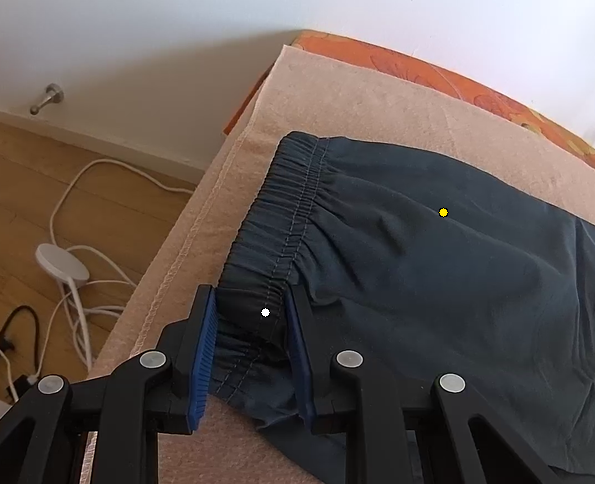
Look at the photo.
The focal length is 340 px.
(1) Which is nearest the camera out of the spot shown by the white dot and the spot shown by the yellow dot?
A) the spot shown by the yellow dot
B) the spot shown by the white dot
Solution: B) the spot shown by the white dot
